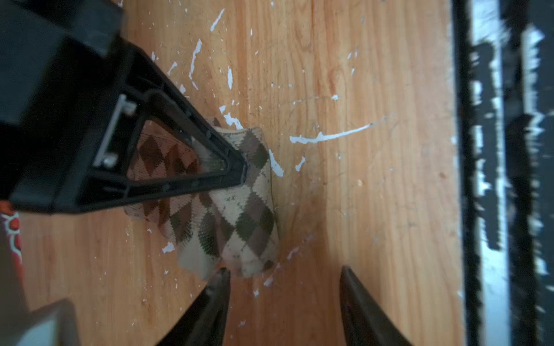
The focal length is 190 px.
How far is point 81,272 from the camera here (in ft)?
0.938

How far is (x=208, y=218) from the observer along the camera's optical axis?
0.140 meters

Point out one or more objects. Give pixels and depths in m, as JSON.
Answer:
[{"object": "argyle sock", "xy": [239, 215], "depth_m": 0.119}]

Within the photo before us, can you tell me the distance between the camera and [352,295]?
75 mm

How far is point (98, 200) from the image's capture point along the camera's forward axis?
7.3cm

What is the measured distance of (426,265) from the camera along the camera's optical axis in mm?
103

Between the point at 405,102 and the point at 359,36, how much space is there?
0.045 m

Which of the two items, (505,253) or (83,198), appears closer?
(83,198)

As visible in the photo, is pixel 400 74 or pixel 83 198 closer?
pixel 83 198

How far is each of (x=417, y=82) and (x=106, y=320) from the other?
1.361 ft

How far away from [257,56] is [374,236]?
0.453 feet

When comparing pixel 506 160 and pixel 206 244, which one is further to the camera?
pixel 206 244

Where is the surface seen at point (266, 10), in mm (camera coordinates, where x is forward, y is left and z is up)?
(138, 11, 104)

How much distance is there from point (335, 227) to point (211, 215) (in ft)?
0.282

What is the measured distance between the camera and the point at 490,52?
0.092m

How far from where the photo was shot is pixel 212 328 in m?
0.076

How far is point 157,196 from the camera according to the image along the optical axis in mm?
87

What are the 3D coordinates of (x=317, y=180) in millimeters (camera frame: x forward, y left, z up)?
(127, -23, -9)
